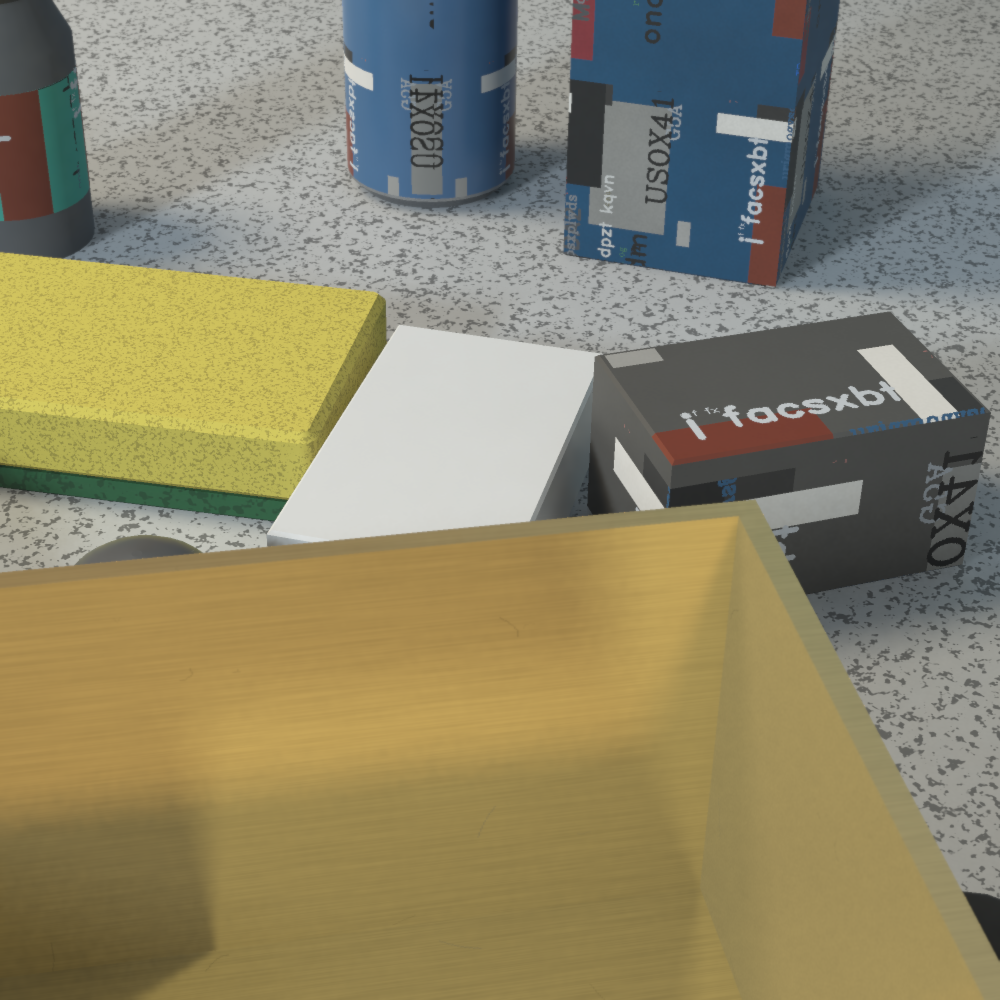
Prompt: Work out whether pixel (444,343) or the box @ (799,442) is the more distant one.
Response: Pixel (444,343).

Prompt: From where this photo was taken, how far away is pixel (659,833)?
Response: 0.34 metres.

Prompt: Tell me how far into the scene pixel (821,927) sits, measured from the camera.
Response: 0.28 metres.

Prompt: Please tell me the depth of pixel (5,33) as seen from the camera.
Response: 0.52 metres.

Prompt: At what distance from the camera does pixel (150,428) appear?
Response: 0.44 metres.

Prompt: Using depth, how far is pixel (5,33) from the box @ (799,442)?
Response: 0.26 metres.

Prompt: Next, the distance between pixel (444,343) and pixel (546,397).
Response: 0.04 metres.

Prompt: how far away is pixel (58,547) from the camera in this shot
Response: 0.44 metres.

